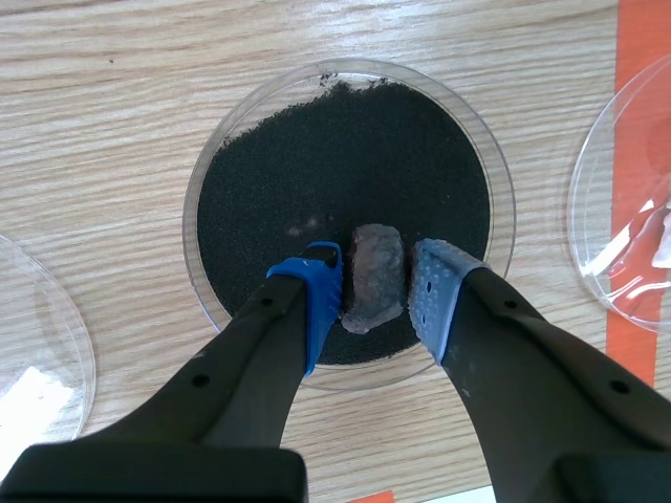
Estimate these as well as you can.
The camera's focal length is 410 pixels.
Input: The point at (x=179, y=62) — depth in metres?
Output: Measured from the camera, the point at (x=179, y=62) is 0.107 m away.
Input: The iron filings located at (x=336, y=168) — depth in metres?
Output: Measured from the camera, the iron filings located at (x=336, y=168) is 0.116 m away.
Input: The point at (x=113, y=357) — depth in metres?
Output: Measured from the camera, the point at (x=113, y=357) is 0.123 m away.
Input: The point at (x=420, y=374) — depth in metres?
Output: Measured from the camera, the point at (x=420, y=374) is 0.139 m away.
Input: The point at (x=74, y=354) — depth in metres?
Output: Measured from the camera, the point at (x=74, y=354) is 0.121 m away.
